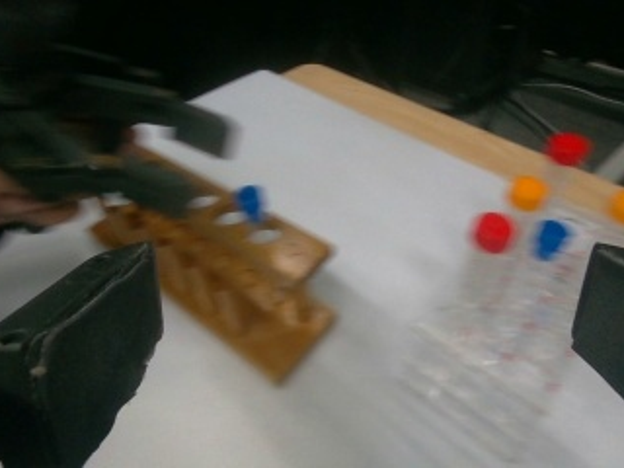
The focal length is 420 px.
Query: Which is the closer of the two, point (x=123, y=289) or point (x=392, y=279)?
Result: point (x=123, y=289)
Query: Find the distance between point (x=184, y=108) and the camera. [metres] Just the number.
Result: 0.245
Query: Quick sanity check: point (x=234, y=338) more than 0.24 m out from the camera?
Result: Yep.
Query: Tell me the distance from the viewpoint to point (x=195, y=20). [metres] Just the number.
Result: 1.171
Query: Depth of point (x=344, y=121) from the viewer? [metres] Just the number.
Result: 0.523
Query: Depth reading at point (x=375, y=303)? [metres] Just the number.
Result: 0.335
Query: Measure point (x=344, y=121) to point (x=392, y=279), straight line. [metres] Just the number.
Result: 0.250
